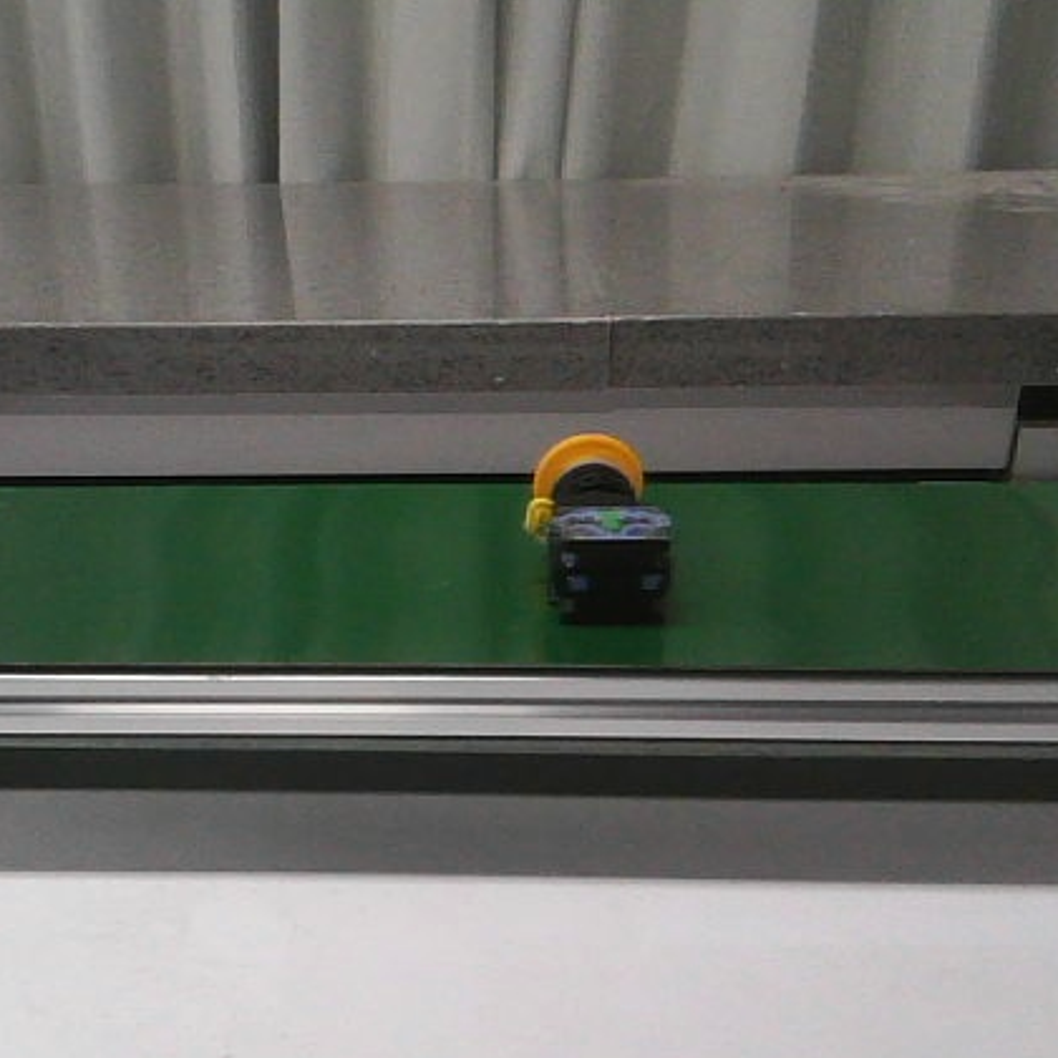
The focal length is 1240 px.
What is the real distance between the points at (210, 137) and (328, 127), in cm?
14.3
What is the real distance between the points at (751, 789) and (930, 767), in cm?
6.5
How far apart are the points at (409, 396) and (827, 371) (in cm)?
22.2
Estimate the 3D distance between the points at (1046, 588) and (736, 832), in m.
0.125
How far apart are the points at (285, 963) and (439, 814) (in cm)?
8.3
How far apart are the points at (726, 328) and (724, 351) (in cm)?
1.2
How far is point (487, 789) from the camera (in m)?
0.418
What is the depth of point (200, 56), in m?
1.254
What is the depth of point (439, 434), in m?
0.689
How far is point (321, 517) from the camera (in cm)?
46.5
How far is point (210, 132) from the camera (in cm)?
128.1
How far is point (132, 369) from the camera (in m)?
0.658
